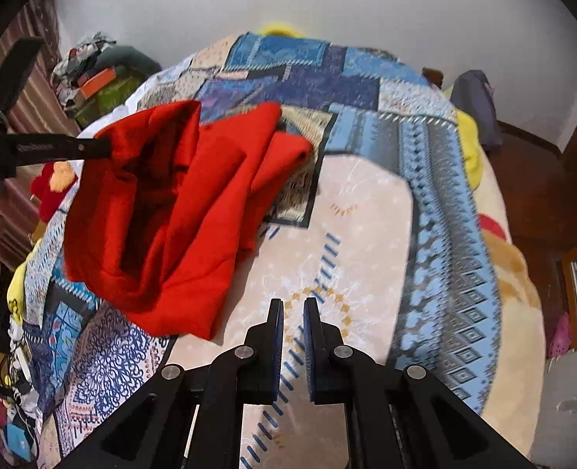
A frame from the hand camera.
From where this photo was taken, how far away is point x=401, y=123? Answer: Approximately 27.6cm
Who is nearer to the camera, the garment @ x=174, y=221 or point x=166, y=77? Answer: The garment @ x=174, y=221
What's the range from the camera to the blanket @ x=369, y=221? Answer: Approximately 19.3cm
